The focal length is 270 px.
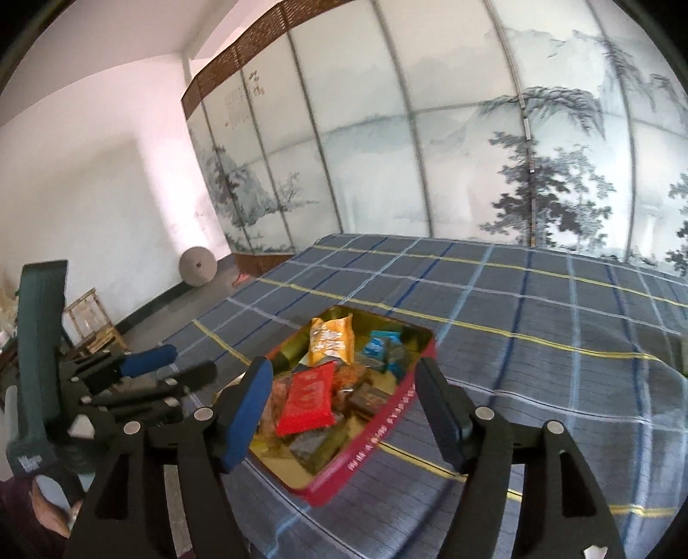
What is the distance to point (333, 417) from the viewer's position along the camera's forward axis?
0.776 ft

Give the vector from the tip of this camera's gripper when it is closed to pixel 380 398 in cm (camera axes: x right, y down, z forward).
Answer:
(3.9, 7.8, 13.8)

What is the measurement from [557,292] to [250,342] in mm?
569

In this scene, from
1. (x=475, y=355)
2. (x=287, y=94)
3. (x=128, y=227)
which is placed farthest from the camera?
(x=128, y=227)

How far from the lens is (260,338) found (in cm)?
46.5

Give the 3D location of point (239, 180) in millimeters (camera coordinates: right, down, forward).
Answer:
(-768, -830, 1757)

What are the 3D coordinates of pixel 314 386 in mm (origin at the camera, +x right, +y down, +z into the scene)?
(-31, 105, 281)

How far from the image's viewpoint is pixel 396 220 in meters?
1.260

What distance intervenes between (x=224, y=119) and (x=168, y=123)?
5.070 ft

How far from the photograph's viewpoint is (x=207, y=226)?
113.83 inches

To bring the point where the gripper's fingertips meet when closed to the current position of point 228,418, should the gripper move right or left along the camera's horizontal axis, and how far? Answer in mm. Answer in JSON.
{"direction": "left", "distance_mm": 40}

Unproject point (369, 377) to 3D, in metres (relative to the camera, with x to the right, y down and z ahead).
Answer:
(0.033, 0.107, 0.320)

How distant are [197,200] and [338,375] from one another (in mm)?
3223

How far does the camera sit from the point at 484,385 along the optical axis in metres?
0.268

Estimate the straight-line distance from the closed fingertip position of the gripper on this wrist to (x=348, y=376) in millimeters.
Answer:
188

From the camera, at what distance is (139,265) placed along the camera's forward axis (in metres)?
2.370

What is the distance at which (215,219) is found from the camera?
2946 mm

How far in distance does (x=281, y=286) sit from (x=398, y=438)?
48.0 cm

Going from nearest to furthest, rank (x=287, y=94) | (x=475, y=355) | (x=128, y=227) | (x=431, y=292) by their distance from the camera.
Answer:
(x=475, y=355) < (x=431, y=292) < (x=287, y=94) < (x=128, y=227)

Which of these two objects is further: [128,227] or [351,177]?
[128,227]

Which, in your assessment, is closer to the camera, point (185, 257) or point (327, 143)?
point (327, 143)

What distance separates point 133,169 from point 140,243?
879 mm

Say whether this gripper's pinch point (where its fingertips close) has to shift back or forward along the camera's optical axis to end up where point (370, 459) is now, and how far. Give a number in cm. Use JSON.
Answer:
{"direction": "forward", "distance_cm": 9.8}

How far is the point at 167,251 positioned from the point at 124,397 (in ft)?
10.444

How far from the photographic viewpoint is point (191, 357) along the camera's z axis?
0.454 meters

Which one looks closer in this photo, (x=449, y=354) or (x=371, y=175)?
(x=449, y=354)

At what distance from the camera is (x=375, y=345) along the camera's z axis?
13.50 inches
